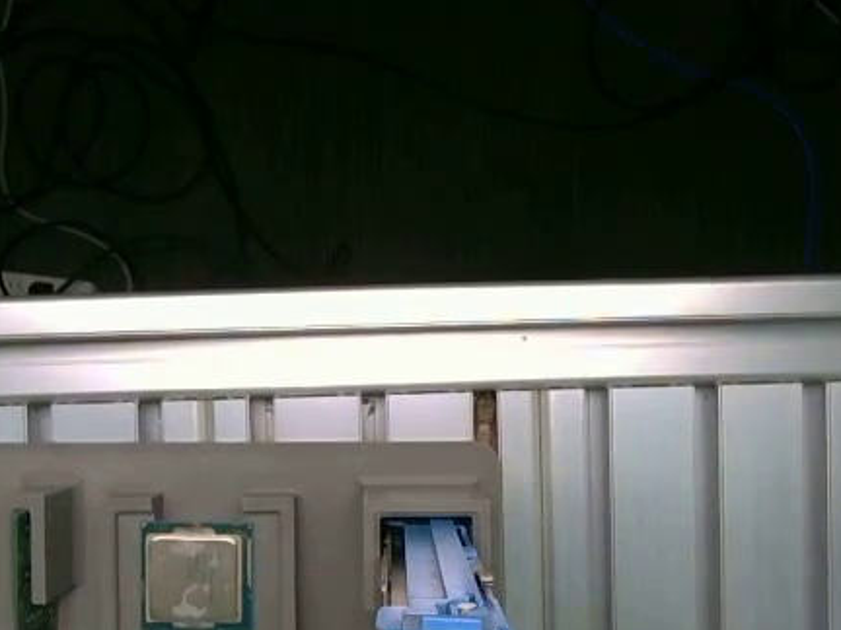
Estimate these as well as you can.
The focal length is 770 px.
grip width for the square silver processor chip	3.3 cm
